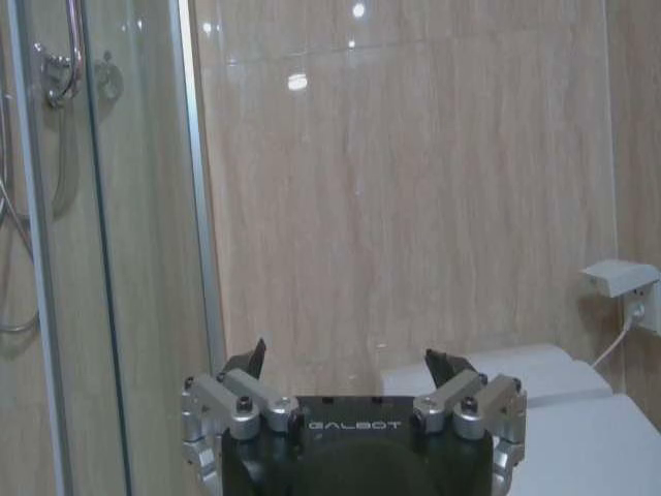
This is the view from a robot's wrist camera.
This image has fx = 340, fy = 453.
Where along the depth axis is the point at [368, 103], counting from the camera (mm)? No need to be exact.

847

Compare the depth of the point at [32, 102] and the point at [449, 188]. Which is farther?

point at [449, 188]

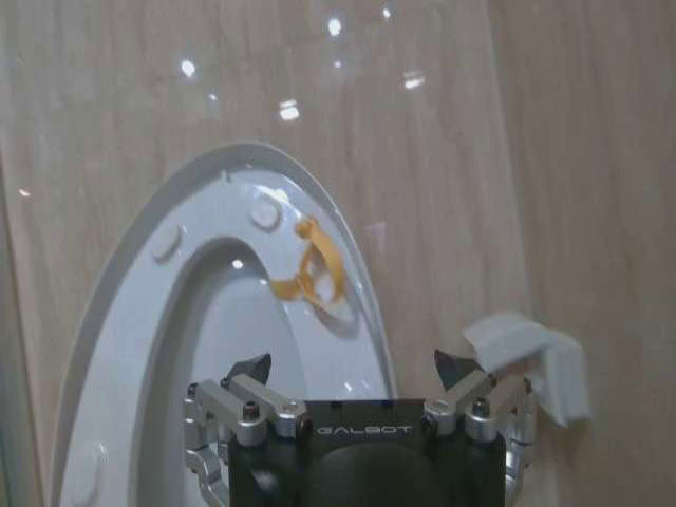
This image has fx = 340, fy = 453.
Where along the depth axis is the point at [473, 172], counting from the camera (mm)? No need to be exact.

669

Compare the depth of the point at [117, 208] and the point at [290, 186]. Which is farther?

point at [117, 208]

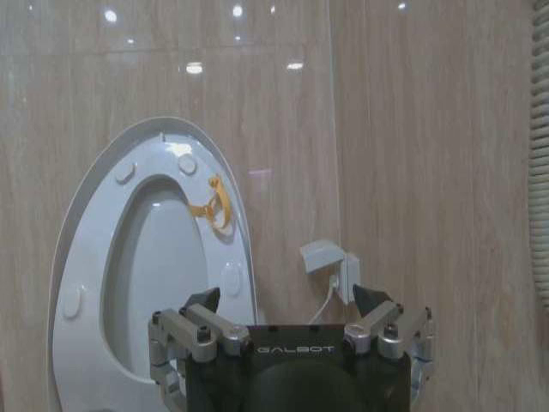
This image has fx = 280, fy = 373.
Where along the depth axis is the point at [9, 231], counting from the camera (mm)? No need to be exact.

794

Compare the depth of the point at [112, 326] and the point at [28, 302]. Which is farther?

point at [28, 302]

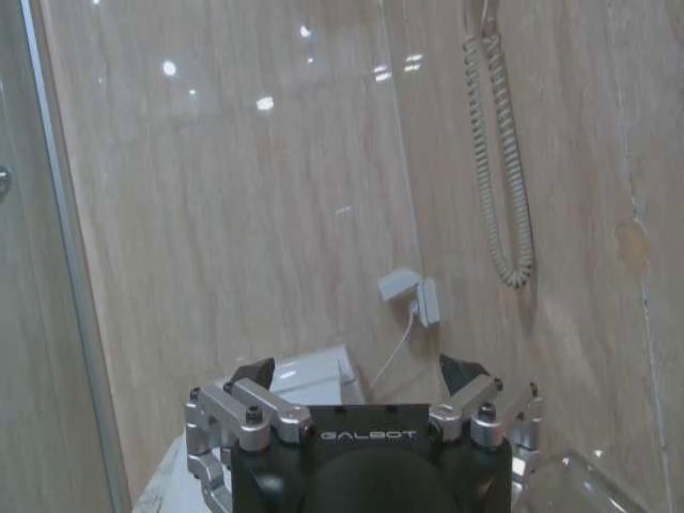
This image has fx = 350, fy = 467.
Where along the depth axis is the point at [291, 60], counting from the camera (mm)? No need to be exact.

1077

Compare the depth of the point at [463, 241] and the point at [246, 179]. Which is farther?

point at [246, 179]

